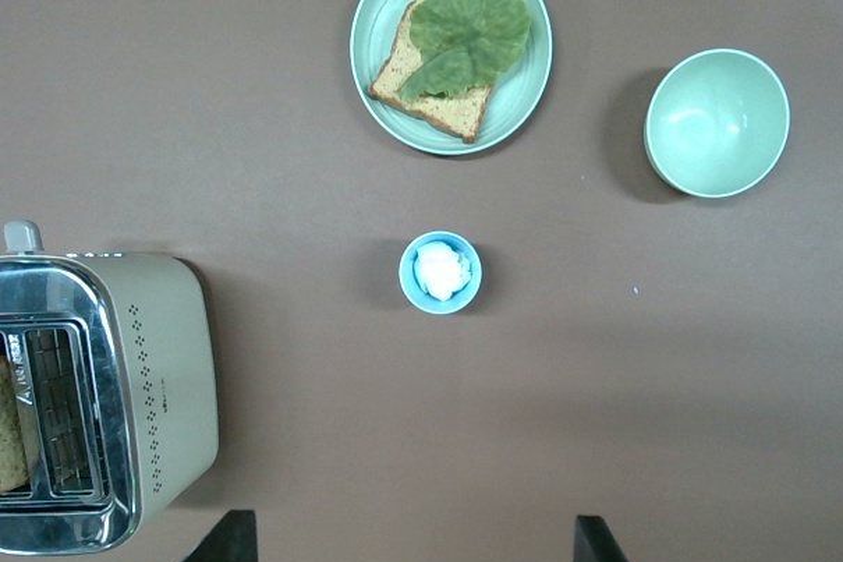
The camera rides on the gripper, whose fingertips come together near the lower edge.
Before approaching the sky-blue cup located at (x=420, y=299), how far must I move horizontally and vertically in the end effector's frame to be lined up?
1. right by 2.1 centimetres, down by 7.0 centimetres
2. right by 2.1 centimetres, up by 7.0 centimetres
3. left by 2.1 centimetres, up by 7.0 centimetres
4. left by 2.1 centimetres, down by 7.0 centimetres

3

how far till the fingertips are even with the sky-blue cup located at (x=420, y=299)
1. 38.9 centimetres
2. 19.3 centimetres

1

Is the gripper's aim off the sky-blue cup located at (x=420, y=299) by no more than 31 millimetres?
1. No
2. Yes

1

